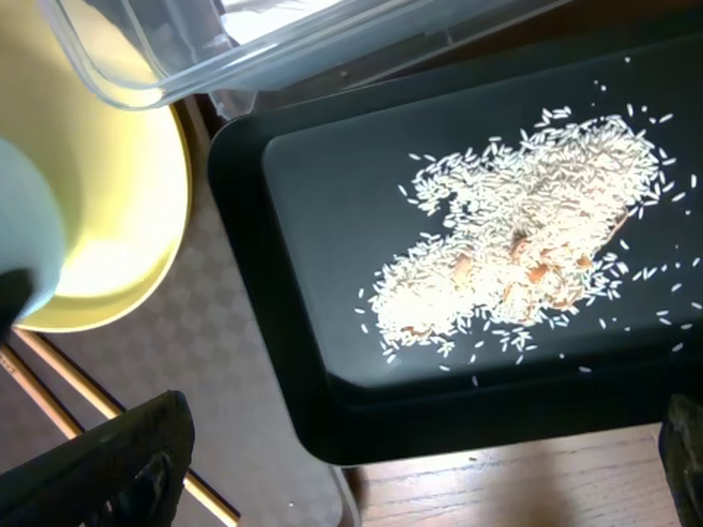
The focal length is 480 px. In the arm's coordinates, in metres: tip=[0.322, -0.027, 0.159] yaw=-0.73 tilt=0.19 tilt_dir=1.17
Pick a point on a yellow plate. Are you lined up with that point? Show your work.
Yellow plate: pixel (107, 152)
Going straight down, the gripper lands at: (441, 251)
Error right in the picture: about -0.183 m
Error up in the picture: about 0.051 m
Picture right, in the arm's axes = (cos(yaw), sin(yaw)) = (cos(-0.73), sin(-0.73)) = (0.745, -0.667)
Picture up, in the arm's axes = (-sin(yaw), cos(yaw)) = (0.667, 0.745)
Move = error right * picture right + error up * picture up = -0.183 * (0.745, -0.667) + 0.051 * (0.667, 0.745) = (-0.102, 0.160) m
Target = tip + move = (0.322, -0.027) + (-0.102, 0.160) = (0.220, 0.133) m
Distance to move = sqrt((-0.102)^2 + 0.160^2) = 0.190 m
Lined up (within 0.02 m)? 0.190 >= 0.02, so no
